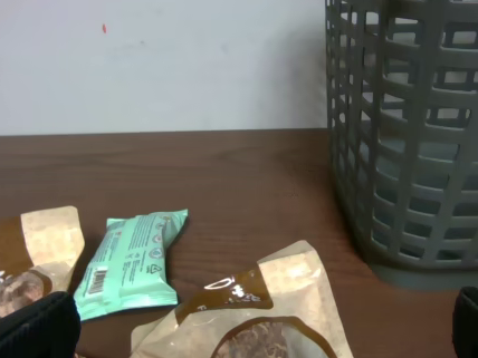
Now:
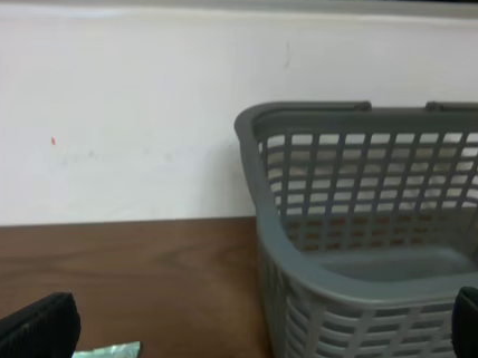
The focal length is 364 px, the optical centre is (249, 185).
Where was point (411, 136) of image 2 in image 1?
out of view
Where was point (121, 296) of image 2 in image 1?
[169, 182]
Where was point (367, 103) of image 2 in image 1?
out of view
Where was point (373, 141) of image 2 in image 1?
out of view
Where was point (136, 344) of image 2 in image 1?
[184, 211]
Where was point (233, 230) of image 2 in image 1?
[295, 137]
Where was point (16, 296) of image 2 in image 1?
[59, 180]
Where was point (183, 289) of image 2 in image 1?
[239, 179]
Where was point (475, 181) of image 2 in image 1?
out of view
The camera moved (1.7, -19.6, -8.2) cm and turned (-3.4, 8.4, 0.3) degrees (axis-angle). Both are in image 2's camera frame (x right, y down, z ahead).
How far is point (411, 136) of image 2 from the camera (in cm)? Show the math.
Same point in image 1: out of view, so can't triangulate
Estimated depth ≈ 51.2 cm
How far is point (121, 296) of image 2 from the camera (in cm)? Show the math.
Same point in image 1: (169, 182)
Lens distortion: small
Without the rotation = (169, 182) rotated by (3.4, -8.4, -0.3) degrees = (110, 160)
Shift in y = 160 - 296 = -136 px
Pixels from centre = 160 - 185 = -25 px
Depth = (focal length · move down - pixels from centre · move ahead) / shift = (364 · (-19.6) - (-25) · (-8.2)) / (-136) = (-7134.4 - 205) / (-136) = -7339.4 / (-136) = 54.0 cm
